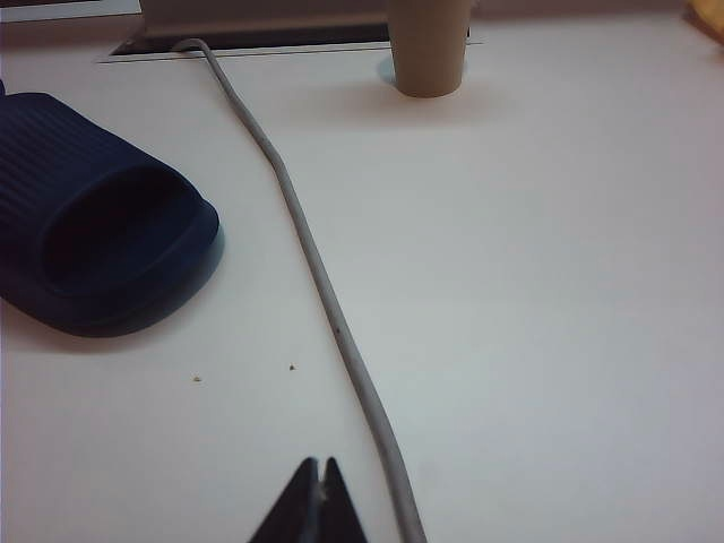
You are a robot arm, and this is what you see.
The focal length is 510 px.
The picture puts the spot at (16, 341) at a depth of 25.6 cm.
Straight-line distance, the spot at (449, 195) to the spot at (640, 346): 13.8 cm.
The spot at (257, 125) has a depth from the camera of 39.3 cm.
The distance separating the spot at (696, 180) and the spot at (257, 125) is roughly 29.6 cm.
